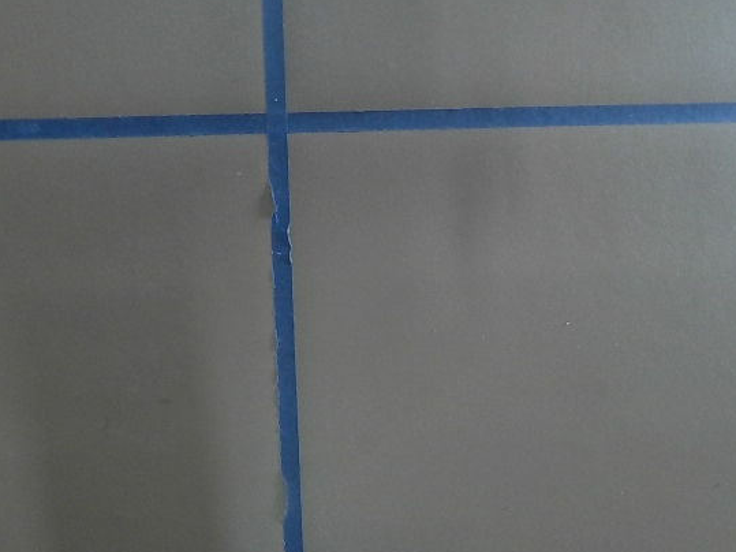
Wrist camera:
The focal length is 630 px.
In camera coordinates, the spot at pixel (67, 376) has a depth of 12.5 inches.
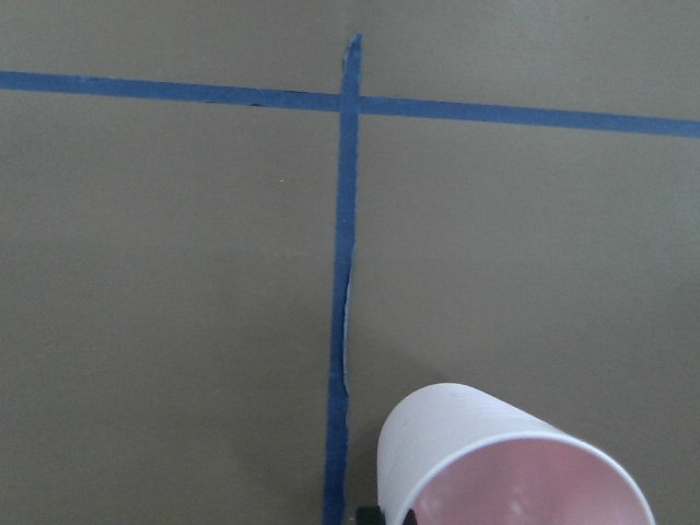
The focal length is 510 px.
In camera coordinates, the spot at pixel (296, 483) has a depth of 9.9 inches.
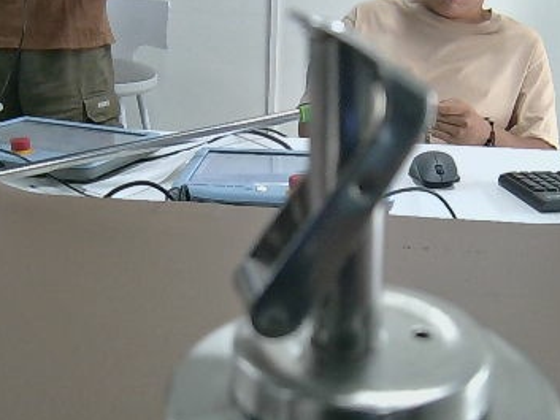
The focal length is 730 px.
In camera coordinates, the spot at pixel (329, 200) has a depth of 5.8 inches.
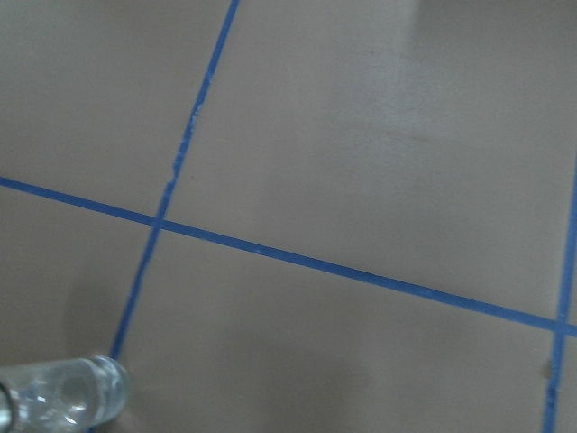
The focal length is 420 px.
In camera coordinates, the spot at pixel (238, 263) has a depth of 16.7 inches.
